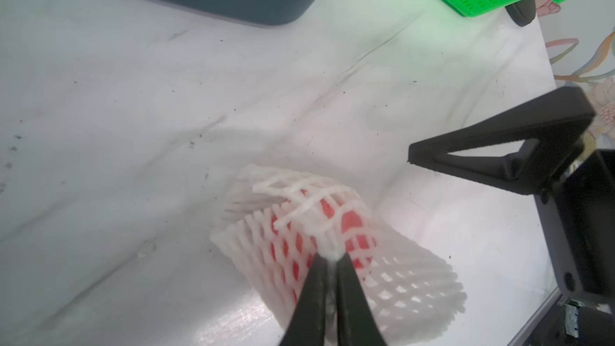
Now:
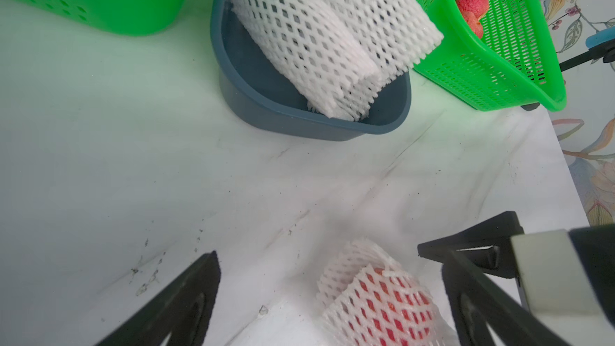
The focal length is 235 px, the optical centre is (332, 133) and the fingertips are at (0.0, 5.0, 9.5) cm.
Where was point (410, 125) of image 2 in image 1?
[378, 24]
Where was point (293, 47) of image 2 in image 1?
out of view
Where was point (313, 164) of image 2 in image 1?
[230, 54]
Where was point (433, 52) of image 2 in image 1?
out of view
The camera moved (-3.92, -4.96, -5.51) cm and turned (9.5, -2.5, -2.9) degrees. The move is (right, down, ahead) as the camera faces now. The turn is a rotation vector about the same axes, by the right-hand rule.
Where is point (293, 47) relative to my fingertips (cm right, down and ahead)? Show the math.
Same point in image 1: out of view, so can't triangulate
Depth by eye ≈ 15.9 cm
Right of the camera ≈ -2.7 cm
Down from the camera ≈ -5.4 cm
Offset = (right, down, depth) − fingertips = (-2.7, -5.4, 15.9) − (0.0, 5.0, 9.5) = (-2.7, -10.4, 6.4) cm
Between the fingers? no
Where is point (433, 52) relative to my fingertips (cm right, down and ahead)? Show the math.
Same point in image 1: out of view, so can't triangulate
Depth by eye ≈ 28.7 cm
Right of the camera ≈ 12.3 cm
Down from the camera ≈ -9.2 cm
Offset = (right, down, depth) − fingertips = (12.3, -9.2, 28.7) − (0.0, 5.0, 9.5) = (12.3, -14.2, 19.2) cm
Between the fingers? no
